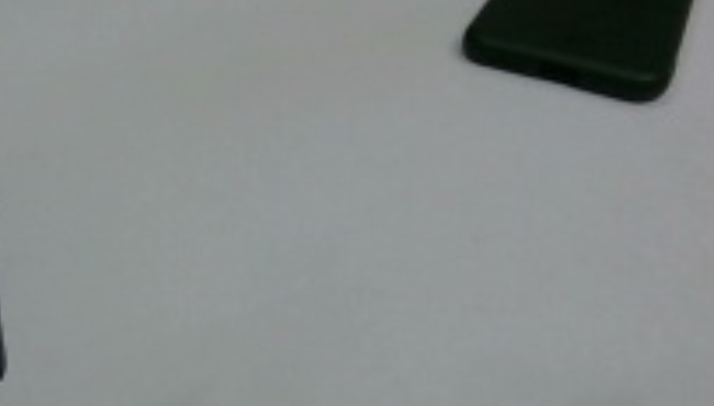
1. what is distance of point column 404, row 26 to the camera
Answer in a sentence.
Along the camera's viewing axis, point column 404, row 26 is 32.4 cm out.
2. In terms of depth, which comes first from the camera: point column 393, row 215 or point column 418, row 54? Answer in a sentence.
Point column 393, row 215 and point column 418, row 54 differ in depth, and the closer of them is point column 393, row 215.
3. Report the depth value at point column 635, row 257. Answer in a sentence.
The camera is separated from point column 635, row 257 by 22.5 cm.
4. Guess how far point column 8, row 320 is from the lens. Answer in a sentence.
From the lens, point column 8, row 320 is about 19.4 cm away.
